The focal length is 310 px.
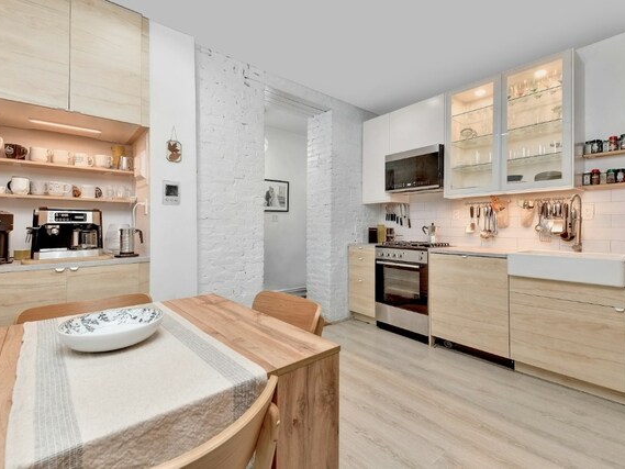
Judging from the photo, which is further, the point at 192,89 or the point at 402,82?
the point at 402,82

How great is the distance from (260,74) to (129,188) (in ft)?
5.31

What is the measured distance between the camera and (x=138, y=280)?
2.21m

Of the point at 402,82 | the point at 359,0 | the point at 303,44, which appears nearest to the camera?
the point at 359,0

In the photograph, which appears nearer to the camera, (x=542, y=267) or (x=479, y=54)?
(x=542, y=267)

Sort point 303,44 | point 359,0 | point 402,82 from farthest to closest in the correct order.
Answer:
point 402,82 > point 303,44 > point 359,0

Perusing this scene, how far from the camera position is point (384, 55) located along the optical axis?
276 cm

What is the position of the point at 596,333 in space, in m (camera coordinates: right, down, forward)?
(1.81, 0.63, 2.06)

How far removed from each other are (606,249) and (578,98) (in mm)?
1186

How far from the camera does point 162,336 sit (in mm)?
1009

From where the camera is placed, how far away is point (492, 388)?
87.1 inches

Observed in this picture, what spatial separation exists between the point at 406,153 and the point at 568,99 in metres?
1.37

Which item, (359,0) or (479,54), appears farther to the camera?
(479,54)

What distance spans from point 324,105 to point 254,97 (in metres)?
0.94

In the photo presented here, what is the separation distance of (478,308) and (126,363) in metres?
2.61

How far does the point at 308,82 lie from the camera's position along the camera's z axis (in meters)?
3.30

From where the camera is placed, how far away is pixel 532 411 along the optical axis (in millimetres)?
1938

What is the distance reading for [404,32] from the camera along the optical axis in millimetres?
2447

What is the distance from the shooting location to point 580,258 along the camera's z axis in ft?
6.88

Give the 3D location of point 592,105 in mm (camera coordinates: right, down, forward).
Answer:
(2188, -1006, 2523)

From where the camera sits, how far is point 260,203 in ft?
9.81

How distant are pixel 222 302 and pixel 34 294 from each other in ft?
4.23

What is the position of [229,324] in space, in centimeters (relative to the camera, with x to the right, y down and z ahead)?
(-31, 33, 115)
